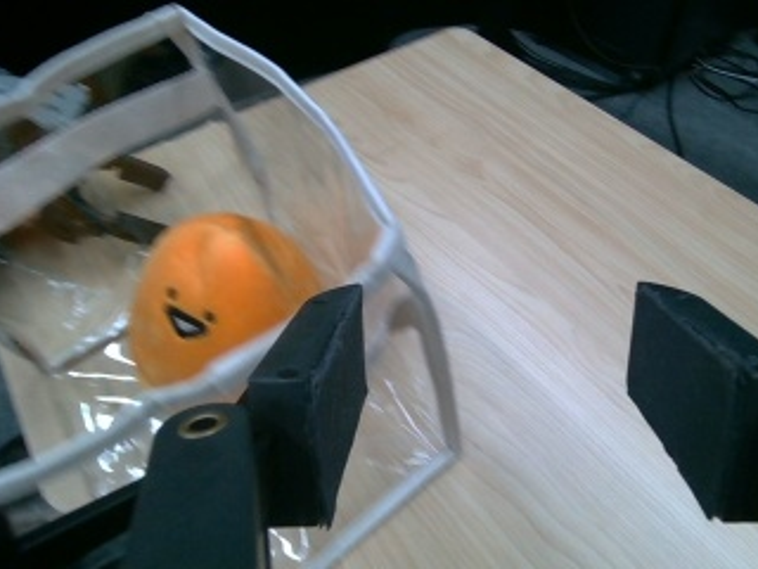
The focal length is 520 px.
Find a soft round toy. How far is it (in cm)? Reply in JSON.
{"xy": [207, 290], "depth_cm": 26.8}
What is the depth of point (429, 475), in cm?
33.4
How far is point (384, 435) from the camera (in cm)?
35.4
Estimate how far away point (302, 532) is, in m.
0.315
